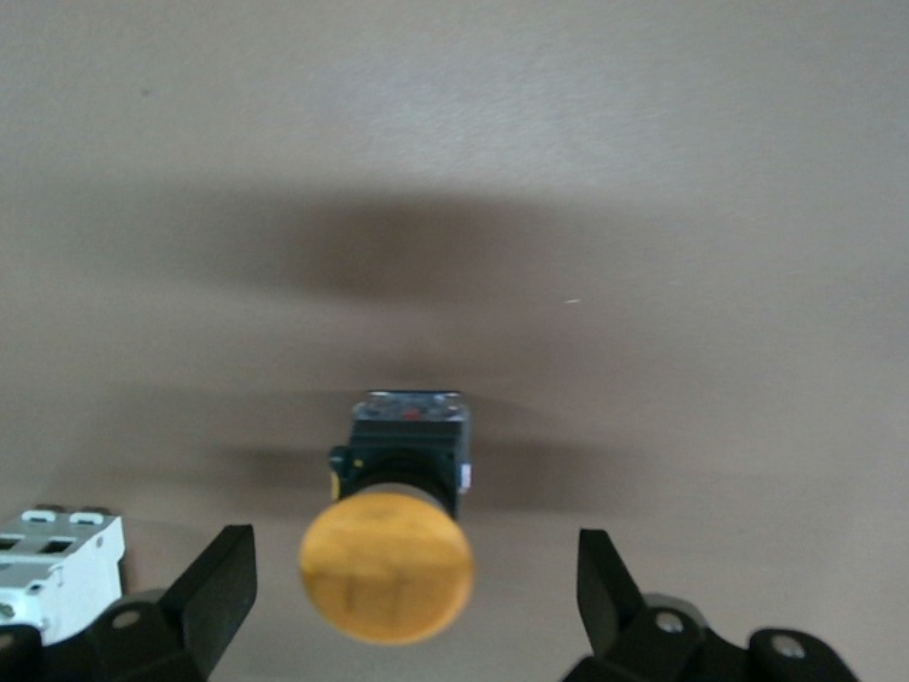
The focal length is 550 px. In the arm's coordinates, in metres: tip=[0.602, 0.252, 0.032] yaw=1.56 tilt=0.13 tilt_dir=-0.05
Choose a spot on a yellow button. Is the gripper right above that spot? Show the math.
Yellow button: at (385, 564)
Spot straight below the gripper: (421, 543)
Gap right in the picture ≈ -0.005 m
Gap up in the picture ≈ 0.023 m, ignoring height (the point only appears below the landing spot because of the viewpoint)
Picture right, in the arm's axes = (cos(yaw), sin(yaw)) = (cos(1.56), sin(1.56)) = (0.011, 1.000)
Picture up, in the arm's axes = (-sin(yaw), cos(yaw)) = (-1.000, 0.011)
Move = gap right · picture right + gap up · picture up = -0.005 · (0.011, 1.000) + 0.023 · (-1.000, 0.011) = (-0.023, -0.005) m
New position = tip + move = (0.602, 0.252) + (-0.023, -0.005) = (0.579, 0.247) m
Length of the move = √((-0.023)² + (-0.005)²) = 0.024 m
Lined up (within 0.02 m)? 0.024 ≥ 0.02, so no
